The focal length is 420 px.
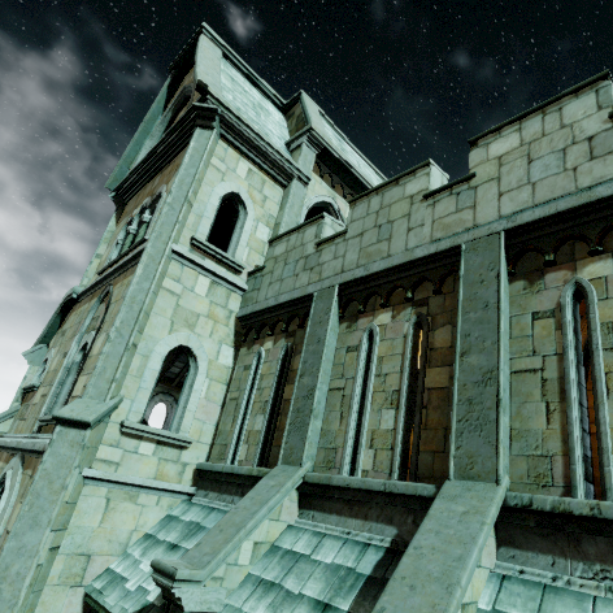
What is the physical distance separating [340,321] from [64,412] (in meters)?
5.09

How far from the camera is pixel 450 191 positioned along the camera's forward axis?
22.4 ft

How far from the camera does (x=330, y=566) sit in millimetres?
5056

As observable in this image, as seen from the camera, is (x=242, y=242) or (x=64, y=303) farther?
(x=64, y=303)

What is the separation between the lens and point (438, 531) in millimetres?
3989

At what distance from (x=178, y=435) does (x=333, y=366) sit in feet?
12.3

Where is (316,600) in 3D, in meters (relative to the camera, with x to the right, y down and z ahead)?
(0.12, 3.42, 4.68)

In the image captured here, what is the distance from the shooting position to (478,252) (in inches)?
228

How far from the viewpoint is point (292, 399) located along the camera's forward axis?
7.40 m

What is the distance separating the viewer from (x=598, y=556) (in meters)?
3.50

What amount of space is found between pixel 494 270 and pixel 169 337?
678 centimetres

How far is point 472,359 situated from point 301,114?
1220cm

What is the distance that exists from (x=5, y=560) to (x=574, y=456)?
8.19 meters

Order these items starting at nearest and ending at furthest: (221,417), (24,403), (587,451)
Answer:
(587,451)
(221,417)
(24,403)

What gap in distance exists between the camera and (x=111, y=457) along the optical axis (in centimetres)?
803

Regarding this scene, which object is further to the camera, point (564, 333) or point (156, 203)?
point (156, 203)

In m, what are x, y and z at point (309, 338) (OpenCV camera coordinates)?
(0.09, 0.61, 7.85)

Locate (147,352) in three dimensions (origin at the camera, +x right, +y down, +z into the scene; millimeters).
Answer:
(-3262, 975, 8908)

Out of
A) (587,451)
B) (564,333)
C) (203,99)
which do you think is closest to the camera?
(587,451)

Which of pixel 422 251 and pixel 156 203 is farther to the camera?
pixel 156 203

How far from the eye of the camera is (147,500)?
8276 millimetres

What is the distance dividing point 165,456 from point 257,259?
17.6 ft

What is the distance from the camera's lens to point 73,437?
7453mm
